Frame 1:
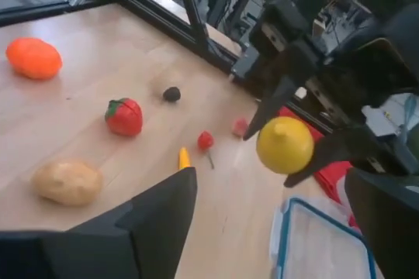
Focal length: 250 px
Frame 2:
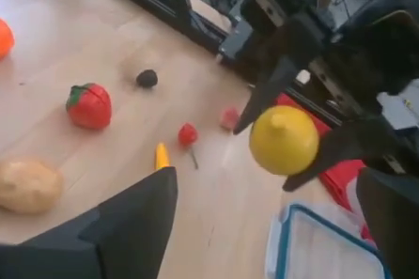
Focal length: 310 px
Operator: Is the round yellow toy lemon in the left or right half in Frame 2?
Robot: right
